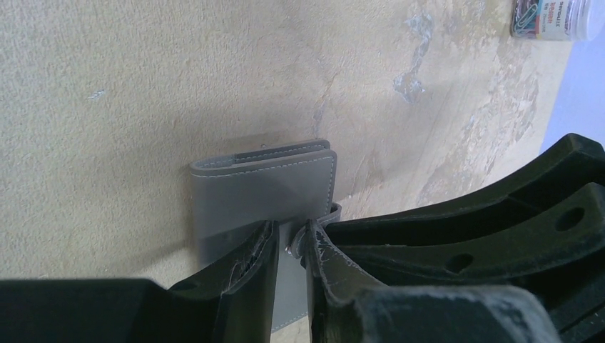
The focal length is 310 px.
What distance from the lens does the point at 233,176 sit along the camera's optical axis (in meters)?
0.133

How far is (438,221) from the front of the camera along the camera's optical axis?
0.134 meters

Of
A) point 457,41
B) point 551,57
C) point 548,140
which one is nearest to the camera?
point 457,41

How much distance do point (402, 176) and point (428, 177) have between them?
41mm

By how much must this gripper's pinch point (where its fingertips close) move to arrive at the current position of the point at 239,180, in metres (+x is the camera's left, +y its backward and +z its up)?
(0.022, 0.013, 0.022)

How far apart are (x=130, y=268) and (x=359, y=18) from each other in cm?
16.7

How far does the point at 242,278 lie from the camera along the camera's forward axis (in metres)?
0.077

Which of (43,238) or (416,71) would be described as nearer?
(43,238)

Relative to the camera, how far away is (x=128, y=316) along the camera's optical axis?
0.030 m

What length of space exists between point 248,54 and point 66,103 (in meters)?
0.070

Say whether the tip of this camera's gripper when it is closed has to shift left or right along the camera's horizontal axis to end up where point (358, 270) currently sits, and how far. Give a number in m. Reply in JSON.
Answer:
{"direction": "right", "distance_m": 0.022}

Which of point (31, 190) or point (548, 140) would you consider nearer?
point (31, 190)

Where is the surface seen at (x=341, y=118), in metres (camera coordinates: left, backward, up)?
(-0.020, -0.181, 0.033)

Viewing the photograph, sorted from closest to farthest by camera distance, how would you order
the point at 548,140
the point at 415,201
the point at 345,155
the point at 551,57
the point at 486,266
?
the point at 486,266 → the point at 345,155 → the point at 415,201 → the point at 551,57 → the point at 548,140

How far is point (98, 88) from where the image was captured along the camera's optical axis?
0.105m

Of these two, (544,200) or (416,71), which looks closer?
(544,200)

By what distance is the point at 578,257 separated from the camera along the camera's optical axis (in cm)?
7.5

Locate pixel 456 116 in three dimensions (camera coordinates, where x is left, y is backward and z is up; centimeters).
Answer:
(-13.1, -26.7, 5.1)

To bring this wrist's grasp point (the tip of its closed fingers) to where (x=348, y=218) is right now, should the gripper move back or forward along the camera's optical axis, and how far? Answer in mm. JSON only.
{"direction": "forward", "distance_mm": 68}

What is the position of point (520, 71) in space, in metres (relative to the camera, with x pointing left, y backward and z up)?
(-0.227, -0.322, 0.109)

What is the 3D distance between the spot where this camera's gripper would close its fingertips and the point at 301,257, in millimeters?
27

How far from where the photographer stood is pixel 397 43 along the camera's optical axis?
7.47 inches

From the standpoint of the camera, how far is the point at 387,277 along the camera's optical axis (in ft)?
0.397

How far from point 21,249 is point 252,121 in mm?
98

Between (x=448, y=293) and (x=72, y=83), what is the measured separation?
0.122 m

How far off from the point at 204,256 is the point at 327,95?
10.4 cm

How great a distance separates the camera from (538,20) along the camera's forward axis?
0.256 meters
